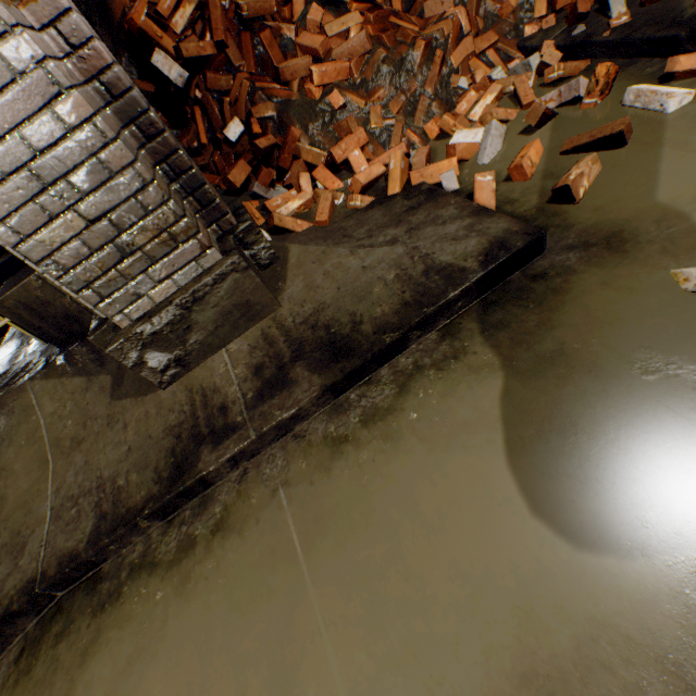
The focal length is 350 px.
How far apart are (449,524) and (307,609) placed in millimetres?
580

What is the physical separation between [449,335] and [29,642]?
254cm

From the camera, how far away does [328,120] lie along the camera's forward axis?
9.43 feet

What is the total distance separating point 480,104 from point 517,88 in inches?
10.6

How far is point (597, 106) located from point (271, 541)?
313 centimetres

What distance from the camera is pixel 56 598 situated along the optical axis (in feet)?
5.68

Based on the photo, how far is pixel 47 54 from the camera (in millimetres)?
1244

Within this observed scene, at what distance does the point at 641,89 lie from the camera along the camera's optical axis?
6.58 feet

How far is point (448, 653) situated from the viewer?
99 centimetres

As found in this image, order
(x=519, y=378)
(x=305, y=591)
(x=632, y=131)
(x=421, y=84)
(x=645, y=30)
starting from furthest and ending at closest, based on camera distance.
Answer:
(x=421, y=84) > (x=645, y=30) > (x=632, y=131) > (x=519, y=378) > (x=305, y=591)

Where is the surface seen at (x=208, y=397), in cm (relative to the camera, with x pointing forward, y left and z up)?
(191, 77, -27)

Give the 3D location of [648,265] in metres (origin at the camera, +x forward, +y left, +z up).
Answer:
(1.43, -1.24, 0.34)

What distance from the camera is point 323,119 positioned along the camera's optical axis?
9.41 ft

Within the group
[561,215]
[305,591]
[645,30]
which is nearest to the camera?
[305,591]

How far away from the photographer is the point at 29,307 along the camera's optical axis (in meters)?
2.12

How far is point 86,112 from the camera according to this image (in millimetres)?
1340

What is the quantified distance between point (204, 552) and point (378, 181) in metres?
2.56

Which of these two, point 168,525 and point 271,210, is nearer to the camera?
point 168,525

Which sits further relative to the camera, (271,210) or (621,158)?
(271,210)

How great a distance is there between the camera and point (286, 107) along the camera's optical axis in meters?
2.86

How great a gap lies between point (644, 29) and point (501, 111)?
944mm

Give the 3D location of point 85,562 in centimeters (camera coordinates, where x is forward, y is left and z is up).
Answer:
(166, 126, -103)
